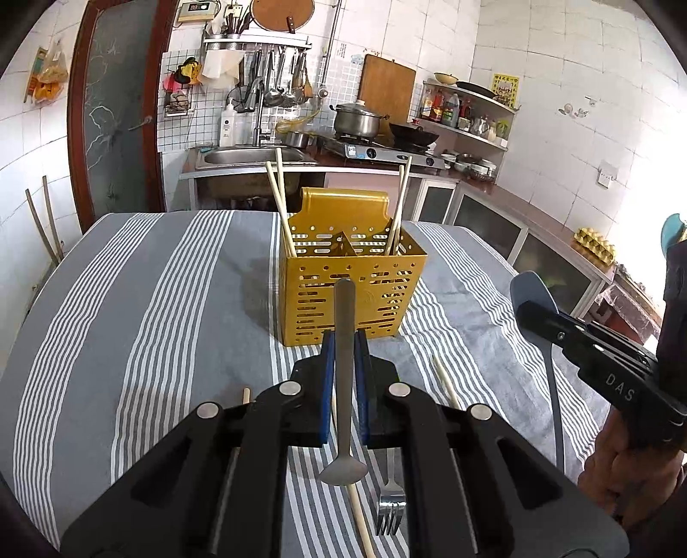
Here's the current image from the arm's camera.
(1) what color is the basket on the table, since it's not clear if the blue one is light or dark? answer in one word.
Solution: yellow
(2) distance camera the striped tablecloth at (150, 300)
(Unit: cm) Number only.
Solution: 30.6
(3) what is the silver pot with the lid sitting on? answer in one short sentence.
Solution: the silver pot is on the stove.
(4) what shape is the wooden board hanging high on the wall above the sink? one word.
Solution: round
